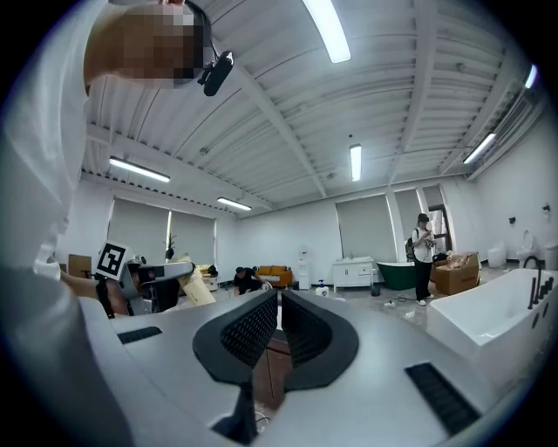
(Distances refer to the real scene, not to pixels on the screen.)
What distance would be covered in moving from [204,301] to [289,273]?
422.3 centimetres

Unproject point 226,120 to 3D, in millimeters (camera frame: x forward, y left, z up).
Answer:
(1505, 756, 1483)

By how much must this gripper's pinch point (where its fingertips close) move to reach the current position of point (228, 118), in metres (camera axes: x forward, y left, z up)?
(1.380, 0.704, 1.545)

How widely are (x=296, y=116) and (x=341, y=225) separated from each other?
3.285 meters

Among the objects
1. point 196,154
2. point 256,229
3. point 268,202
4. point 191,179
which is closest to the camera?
point 196,154

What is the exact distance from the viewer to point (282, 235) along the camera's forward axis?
185.19 inches

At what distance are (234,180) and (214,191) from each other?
0.957 meters

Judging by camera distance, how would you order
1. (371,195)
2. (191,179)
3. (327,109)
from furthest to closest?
1. (371,195)
2. (191,179)
3. (327,109)

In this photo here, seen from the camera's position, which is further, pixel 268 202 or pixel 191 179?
pixel 268 202

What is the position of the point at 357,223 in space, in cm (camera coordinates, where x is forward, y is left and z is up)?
(366.5, -238.1, 4.8)

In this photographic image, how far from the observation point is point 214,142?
1878 millimetres

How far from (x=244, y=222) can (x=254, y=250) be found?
1322 millimetres

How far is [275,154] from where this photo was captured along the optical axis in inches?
93.17

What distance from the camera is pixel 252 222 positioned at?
17.814 feet

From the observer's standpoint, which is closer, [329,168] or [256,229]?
[329,168]

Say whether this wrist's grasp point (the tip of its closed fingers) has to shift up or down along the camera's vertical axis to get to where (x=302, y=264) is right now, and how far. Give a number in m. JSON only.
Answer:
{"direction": "down", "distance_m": 1.138}

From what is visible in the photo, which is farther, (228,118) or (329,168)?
(329,168)

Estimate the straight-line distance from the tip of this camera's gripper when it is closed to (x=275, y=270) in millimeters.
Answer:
4552

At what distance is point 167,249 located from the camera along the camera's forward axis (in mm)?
3377

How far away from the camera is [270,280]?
3.921 metres

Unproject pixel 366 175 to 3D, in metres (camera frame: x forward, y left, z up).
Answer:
(3.125, -2.396, 1.342)

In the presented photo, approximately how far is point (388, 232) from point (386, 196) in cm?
108.1

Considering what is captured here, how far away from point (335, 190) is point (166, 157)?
4.309m

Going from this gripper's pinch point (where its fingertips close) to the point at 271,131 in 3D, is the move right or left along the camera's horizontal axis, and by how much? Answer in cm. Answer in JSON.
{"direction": "left", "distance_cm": 11.8}

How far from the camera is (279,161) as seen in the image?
2581 mm

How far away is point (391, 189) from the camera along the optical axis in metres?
3.220

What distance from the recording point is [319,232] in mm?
4143
